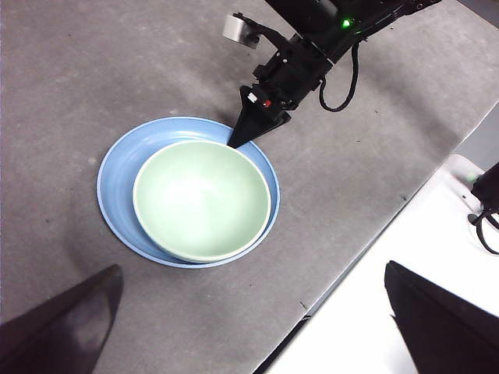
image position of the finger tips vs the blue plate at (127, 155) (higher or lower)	lower
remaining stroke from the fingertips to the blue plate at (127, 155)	29 cm
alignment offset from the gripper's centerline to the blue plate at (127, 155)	left: 15 cm, down: 4 cm
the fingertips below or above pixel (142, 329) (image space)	above
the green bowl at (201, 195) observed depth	42 cm
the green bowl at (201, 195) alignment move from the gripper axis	left: 6 cm, down: 8 cm
